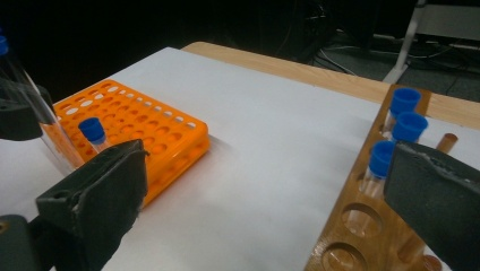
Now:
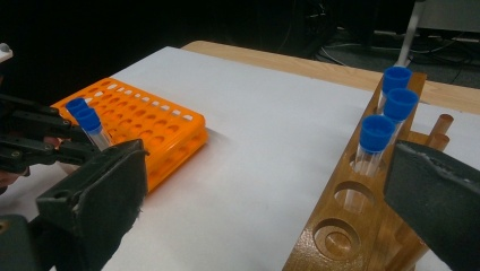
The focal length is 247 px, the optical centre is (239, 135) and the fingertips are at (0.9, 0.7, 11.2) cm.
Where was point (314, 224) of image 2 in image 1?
[322, 247]
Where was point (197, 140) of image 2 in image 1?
[200, 148]
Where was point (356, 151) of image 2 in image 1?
[364, 172]
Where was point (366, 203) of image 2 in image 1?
[374, 227]
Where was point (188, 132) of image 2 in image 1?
[191, 141]
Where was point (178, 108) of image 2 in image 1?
[181, 115]
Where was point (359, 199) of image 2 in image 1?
[367, 222]
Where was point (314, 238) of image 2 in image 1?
[323, 263]
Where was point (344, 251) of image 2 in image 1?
out of view
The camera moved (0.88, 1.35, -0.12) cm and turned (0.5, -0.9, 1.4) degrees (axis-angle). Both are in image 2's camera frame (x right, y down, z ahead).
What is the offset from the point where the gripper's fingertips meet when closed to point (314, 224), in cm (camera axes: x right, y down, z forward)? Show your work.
Same point in image 1: (322, 247)
Lens distortion: small
Without the rotation = (322, 247) rotated by (-0.5, 0.9, -1.4) degrees = (329, 248)
Shift in y = 248 - 224 = 24 px
Pixels from centre = 248 - 135 = 113 px
Depth = (focal length · move down - pixels from centre · move ahead) / shift = (247 · 1.35 - 113 · (-0.12)) / 24 = (333.45 - (-13.56)) / 24 = 347.01 / 24 = 14.5 cm
Right of the camera = (x - centre x) · depth / focal length = (314 - 239) · 14.5 / 247 = 4.4 cm
Down from the camera = (y - centre y) · depth / focal length = (224 - 135) · 14.5 / 247 = 5.2 cm
From the fingertips = (right, down, depth) - fingertips = (4.4, 5.2, 14.5) - (0.9, 0.7, 11.2) = (3.5, 4.5, 3.3) cm
Between the fingers? no
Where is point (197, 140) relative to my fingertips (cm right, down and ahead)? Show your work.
Same point in image 1: (200, 148)
Lens distortion: small
Without the rotation = (200, 148) rotated by (-0.5, 0.9, -1.4) degrees = (204, 151)
Shift in y = 151 - 140 = 11 px
Pixels from centre = 151 - 135 = 16 px
Depth = (focal length · move down - pixels from centre · move ahead) / shift = (247 · 1.35 - 16 · (-0.12)) / 11 = (333.45 - (-1.92)) / 11 = 335.37 / 11 = 30.5 cm
Right of the camera = (x - centre x) · depth / focal length = (197 - 239) · 30.5 / 247 = -5.2 cm
Down from the camera = (y - centre y) · depth / focal length = (140 - 135) · 30.5 / 247 = 0.6 cm
From the fingertips = (right, down, depth) - fingertips = (-5.2, 0.6, 30.5) - (0.9, 0.7, 11.2) = (-6.1, -0.1, 19.3) cm
Between the fingers? no
